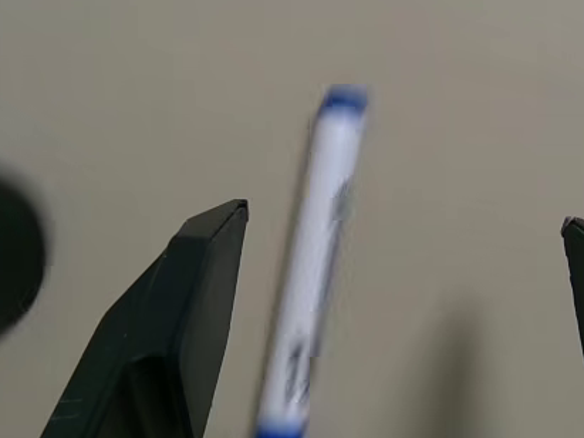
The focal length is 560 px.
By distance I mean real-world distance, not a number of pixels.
[request] How far is pixel 425,259 to pixel 316,184?
[reply] 0.041 m
[request] Distance from pixel 24,91 to pixel 573,20?
[reply] 0.192 m
[request] What's the straight distance from pixel 223,83 over to pixel 512,70?
[reply] 0.095 m
[request] Let me know the depth of pixel 24,91.
[reply] 0.215 m
[request] How far is pixel 573,20 from where the picture was taken?
[reply] 0.162 m
[request] Of pixel 166,13 and pixel 425,259, which lies nearer to the camera?
[reply] pixel 425,259
[request] What's the distance from my viewpoint to pixel 512,70?
[reply] 0.166 m
[request] Is pixel 223,83 more distant from the camera than 0.1 m? (yes/no)
[reply] yes
